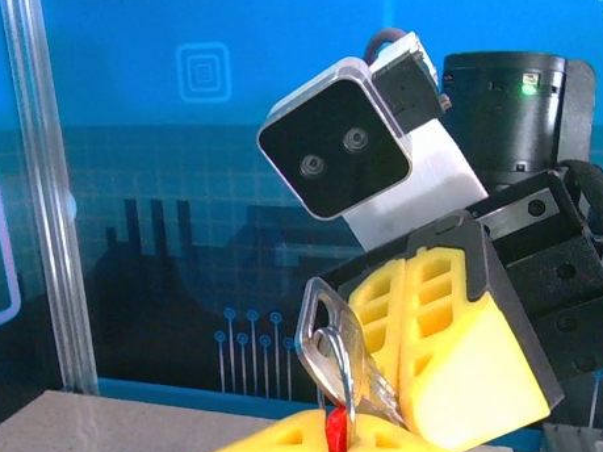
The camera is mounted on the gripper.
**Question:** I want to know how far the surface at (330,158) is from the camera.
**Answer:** 0.174 m.

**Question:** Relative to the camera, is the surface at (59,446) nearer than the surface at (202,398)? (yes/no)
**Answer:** Yes.

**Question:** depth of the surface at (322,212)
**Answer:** 0.185 m.

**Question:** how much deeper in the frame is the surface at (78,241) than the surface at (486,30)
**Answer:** 0.222 m.

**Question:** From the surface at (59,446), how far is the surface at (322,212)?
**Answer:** 0.652 m.

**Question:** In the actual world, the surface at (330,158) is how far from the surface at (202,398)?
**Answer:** 0.710 m.

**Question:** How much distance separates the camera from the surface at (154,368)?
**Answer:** 0.834 m.

